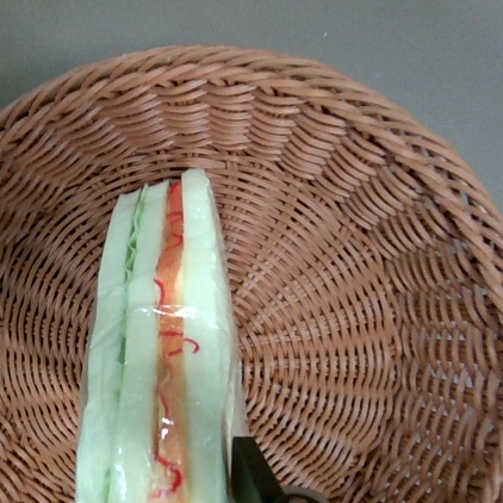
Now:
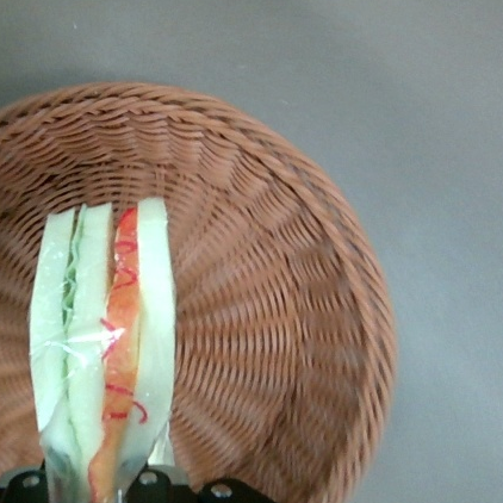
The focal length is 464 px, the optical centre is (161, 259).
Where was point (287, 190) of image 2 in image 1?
[403, 174]
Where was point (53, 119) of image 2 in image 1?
[112, 94]
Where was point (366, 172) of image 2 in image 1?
[473, 156]
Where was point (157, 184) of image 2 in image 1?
[229, 174]
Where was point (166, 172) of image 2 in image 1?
[238, 160]
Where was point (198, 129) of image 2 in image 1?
[294, 102]
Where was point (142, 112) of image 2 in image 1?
[225, 83]
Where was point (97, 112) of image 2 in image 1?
[168, 84]
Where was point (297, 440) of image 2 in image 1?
[398, 474]
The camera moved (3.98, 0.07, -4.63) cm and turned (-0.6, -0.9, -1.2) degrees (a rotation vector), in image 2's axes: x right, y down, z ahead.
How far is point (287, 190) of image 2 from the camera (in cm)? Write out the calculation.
Match in image 1: (403, 174)
Lens distortion: small
Without the rotation = (403, 174) rotated by (0.6, 0.9, 1.2) degrees = (415, 173)
Shift in x = 415 − 287 = 128 px
Pixels from centre = 415 − 161 = 254 px
Depth = (focal length × move right − pixels from centre × move ahead) ÷ shift = (464 × 3.98 − 254 × (-4.63)) ÷ 128 = (1846.72 − (-1176.02)) ÷ 128 = 3022.74 ÷ 128 = 23.6 cm
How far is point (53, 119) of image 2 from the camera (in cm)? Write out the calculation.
Match in image 1: (112, 94)
Lens distortion: small
Without the rotation = (112, 94) rotated by (0.6, 0.9, 1.2) degrees = (123, 88)
Shift in x = 123 − 53 = 70 px
Pixels from centre = 123 − 161 = -38 px
Depth = (focal length × move right − pixels from centre × move ahead) ÷ shift = (464 × 3.98 − (-38) × (-4.63)) ÷ 70 = (1846.72 − 175.94) ÷ 70 = 1670.78 ÷ 70 = 23.9 cm
